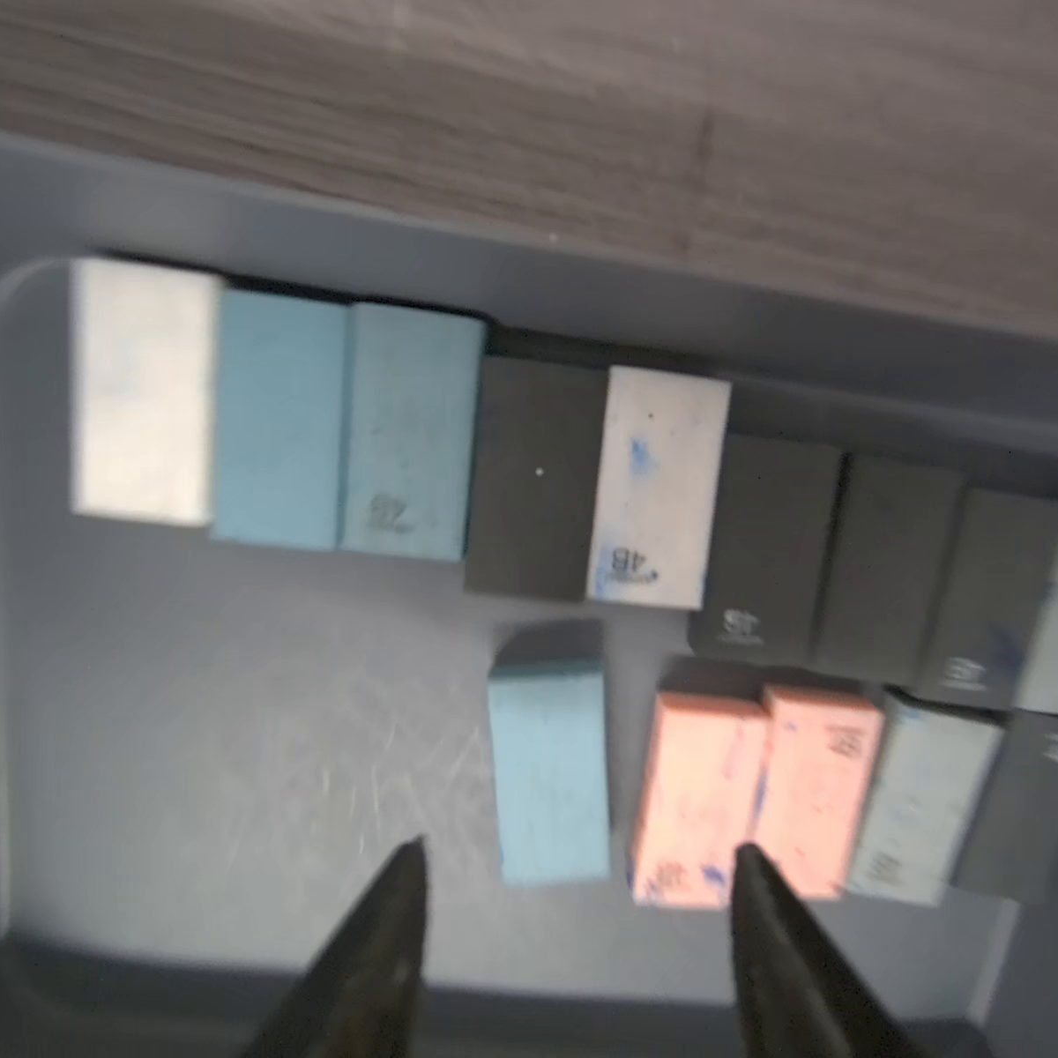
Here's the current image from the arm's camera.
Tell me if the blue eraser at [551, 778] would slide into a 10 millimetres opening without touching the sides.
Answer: no
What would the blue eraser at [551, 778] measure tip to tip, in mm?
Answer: 46 millimetres.
